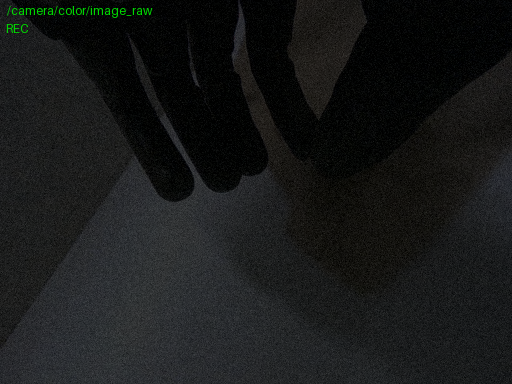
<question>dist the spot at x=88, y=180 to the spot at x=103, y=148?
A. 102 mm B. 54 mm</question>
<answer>B</answer>
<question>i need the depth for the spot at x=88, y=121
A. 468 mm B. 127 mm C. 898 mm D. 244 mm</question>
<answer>A</answer>
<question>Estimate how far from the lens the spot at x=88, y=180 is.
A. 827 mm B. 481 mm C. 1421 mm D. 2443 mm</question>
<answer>B</answer>
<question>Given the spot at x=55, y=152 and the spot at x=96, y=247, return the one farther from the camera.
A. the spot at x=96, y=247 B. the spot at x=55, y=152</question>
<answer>B</answer>
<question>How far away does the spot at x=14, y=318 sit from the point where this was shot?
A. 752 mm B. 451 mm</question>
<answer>B</answer>
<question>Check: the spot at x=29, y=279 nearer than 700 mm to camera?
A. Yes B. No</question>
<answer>A</answer>
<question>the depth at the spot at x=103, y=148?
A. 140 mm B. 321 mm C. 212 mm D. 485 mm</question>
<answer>D</answer>
